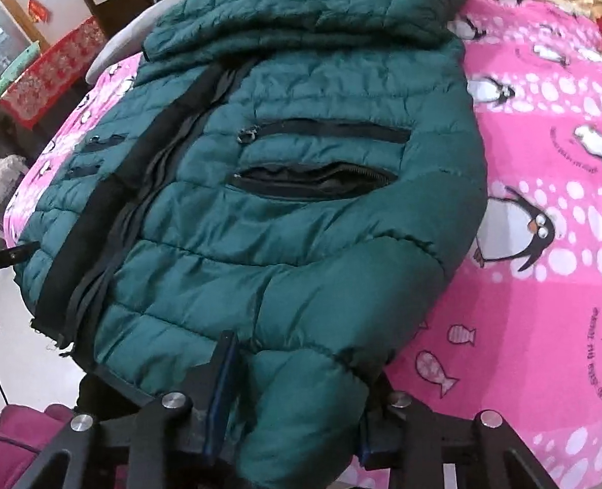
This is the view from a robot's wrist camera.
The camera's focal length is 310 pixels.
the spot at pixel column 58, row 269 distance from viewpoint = 0.18 meters.
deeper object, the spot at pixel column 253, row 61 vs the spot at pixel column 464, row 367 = The spot at pixel column 253, row 61.
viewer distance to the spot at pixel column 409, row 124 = 0.18 meters.
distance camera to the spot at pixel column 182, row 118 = 0.27 meters.
